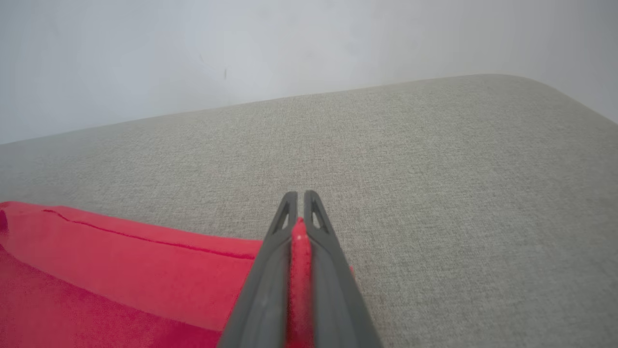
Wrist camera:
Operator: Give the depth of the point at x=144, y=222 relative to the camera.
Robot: 167 mm
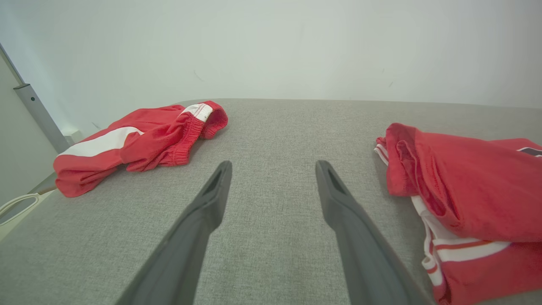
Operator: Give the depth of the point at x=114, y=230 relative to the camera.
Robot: 212 mm
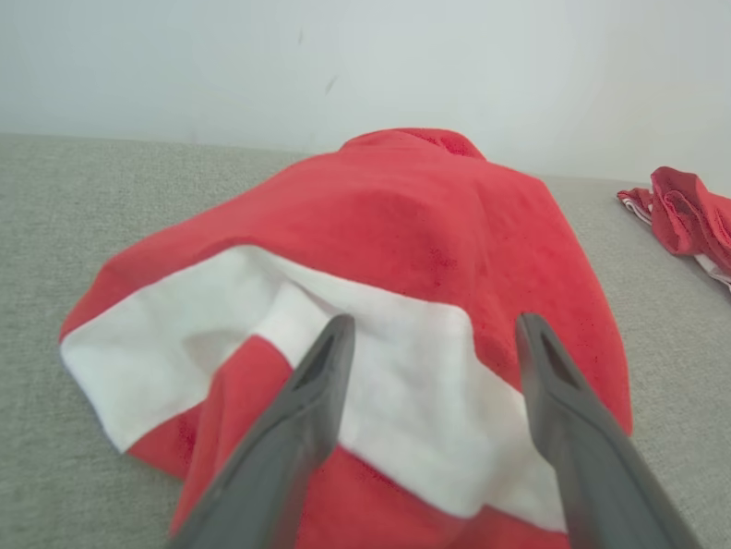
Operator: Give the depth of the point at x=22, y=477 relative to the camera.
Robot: 130 mm
